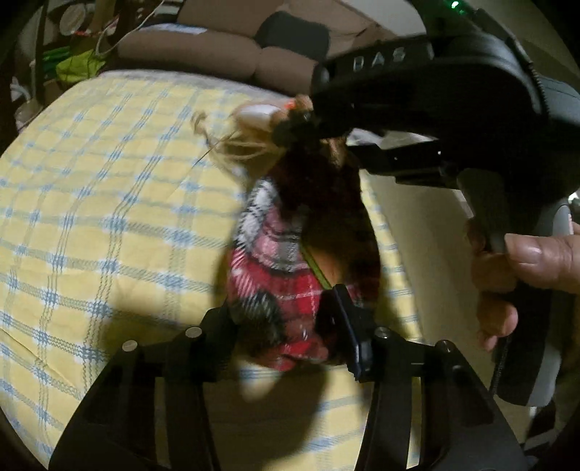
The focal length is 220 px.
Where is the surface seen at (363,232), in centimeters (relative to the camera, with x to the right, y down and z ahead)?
(5.3, -0.1, 15.2)

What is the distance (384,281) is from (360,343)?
148mm

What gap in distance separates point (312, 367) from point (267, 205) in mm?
110

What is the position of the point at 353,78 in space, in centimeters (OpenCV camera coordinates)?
(2.5, -5.9, 6.7)

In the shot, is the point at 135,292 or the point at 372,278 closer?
the point at 135,292

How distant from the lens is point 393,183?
0.834 ft

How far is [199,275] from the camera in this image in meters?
0.135

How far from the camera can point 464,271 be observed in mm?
152

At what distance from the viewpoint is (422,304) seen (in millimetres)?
191

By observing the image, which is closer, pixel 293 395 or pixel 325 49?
pixel 293 395

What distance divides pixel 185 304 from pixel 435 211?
233mm

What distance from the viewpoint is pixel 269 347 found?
100mm

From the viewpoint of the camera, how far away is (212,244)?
0.494 feet

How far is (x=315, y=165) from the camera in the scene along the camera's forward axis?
0.476 feet

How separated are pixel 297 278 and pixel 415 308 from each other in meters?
0.153

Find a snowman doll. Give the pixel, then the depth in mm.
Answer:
(286, 275), 127 mm

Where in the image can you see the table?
(90, 217)

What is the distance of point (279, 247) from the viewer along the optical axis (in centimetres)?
12.9
